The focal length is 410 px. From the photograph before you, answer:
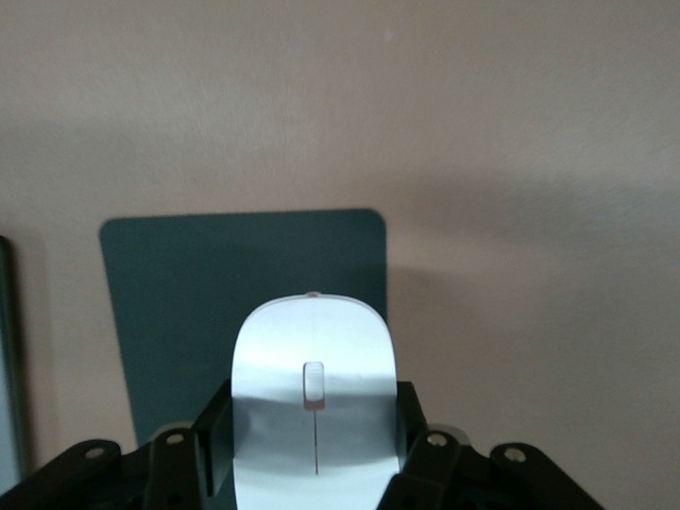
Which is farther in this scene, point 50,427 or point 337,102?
point 50,427

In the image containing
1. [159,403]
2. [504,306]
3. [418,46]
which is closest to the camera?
[418,46]

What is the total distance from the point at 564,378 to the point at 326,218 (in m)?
0.167

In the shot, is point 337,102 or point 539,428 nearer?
point 337,102

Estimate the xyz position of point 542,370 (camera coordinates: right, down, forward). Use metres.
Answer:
(0.116, 0.064, 0.238)

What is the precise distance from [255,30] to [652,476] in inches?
13.50

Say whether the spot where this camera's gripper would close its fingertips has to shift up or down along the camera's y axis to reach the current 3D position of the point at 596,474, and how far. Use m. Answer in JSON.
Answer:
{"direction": "down", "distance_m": 0.070}

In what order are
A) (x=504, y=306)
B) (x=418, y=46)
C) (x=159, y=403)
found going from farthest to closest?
1. (x=159, y=403)
2. (x=504, y=306)
3. (x=418, y=46)

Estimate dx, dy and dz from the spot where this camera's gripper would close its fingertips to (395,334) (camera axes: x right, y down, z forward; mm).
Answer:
(41, -19, 74)

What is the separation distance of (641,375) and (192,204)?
274 millimetres

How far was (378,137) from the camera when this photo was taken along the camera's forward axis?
215mm

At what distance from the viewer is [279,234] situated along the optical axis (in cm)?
22.8

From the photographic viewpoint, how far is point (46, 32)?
213 millimetres

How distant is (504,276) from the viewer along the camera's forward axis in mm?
227

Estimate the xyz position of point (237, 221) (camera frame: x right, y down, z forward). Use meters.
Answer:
(-0.059, -0.021, 0.228)

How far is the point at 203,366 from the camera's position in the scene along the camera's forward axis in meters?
0.248

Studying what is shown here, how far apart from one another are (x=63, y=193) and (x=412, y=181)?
0.643 ft

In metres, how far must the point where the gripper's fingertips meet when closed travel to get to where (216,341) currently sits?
0.104

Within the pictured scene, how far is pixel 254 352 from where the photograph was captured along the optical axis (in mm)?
137

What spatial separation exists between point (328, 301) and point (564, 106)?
163 millimetres

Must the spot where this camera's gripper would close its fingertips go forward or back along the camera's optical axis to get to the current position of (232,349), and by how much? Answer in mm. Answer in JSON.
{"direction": "forward", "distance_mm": 80}

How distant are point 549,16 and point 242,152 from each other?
0.548 feet

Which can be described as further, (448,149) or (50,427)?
(50,427)

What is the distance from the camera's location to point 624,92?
20.4cm

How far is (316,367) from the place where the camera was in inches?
5.36

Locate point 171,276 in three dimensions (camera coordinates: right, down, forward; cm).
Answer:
(-9.9, 1.0, 23.7)

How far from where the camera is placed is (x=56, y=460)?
10.8 centimetres
